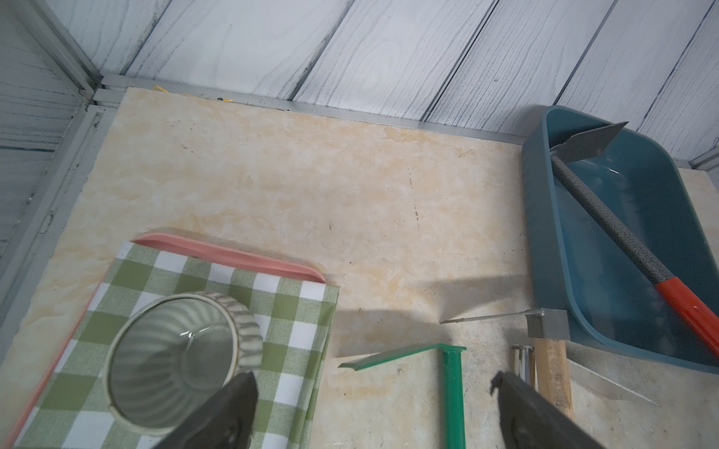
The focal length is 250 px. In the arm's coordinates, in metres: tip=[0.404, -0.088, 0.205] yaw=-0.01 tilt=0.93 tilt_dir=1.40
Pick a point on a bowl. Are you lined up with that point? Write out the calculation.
Bowl: at (179, 362)
Going straight down, the gripper lands at: (328, 369)
Gap right in the image ~ -0.140 m
Gap up in the image ~ 0.007 m
Image right, in the arm's axes = (cos(yaw), sin(yaw)) = (cos(-0.01), sin(-0.01)) = (1.000, -0.010)
Image up, in the arm's axes = (-sin(yaw), cos(yaw)) = (0.010, 1.000)
Move = gap right * image right + gap up * image up = -0.140 * (1.000, -0.010) + 0.007 * (0.010, 1.000) = (-0.140, 0.008) m
Target = tip + move = (0.404, -0.088) + (-0.140, 0.008) = (0.264, -0.080) m
Distance to move = sqrt((-0.140)**2 + 0.008**2) = 0.140 m
Lined up (within 0.02 m)? 0.140 >= 0.02, so no
